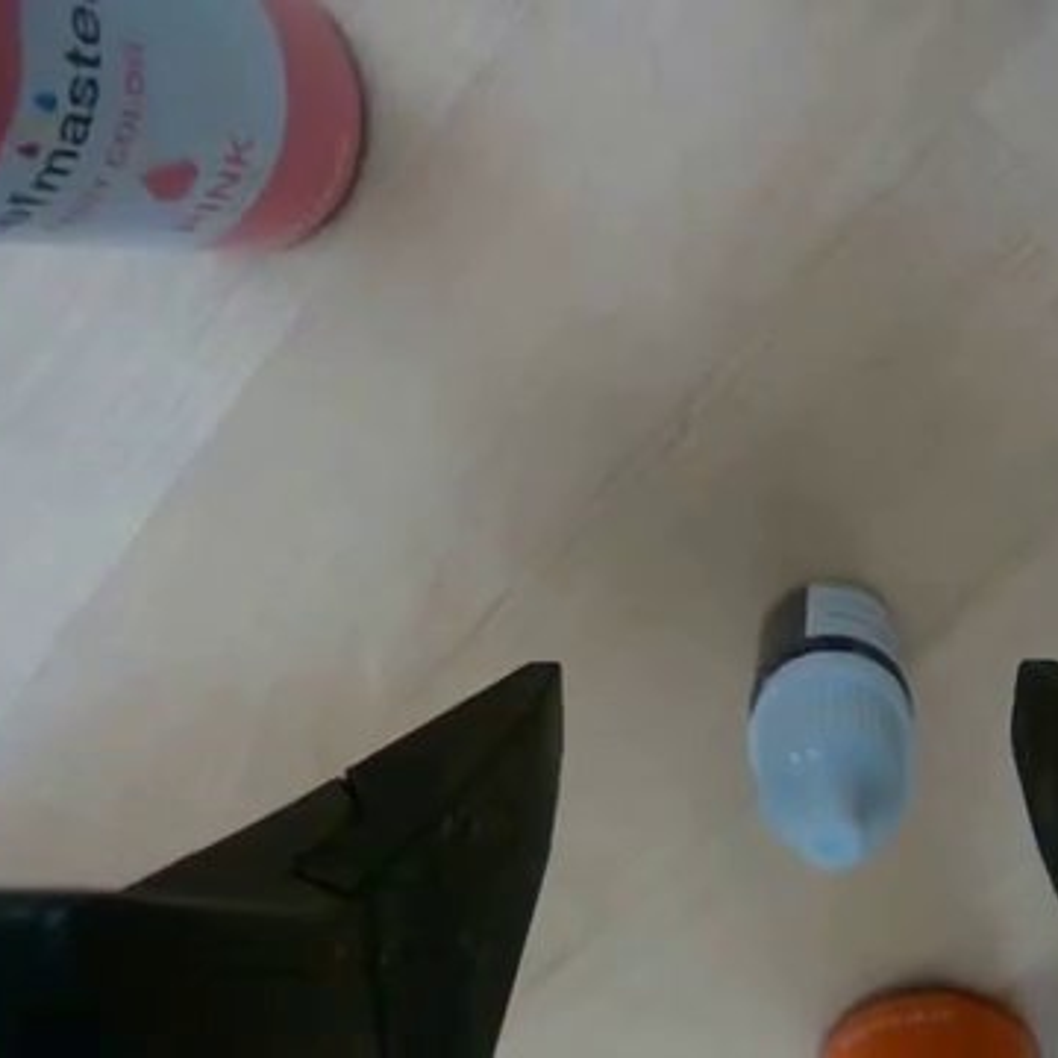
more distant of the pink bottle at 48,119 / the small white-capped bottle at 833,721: small white-capped bottle
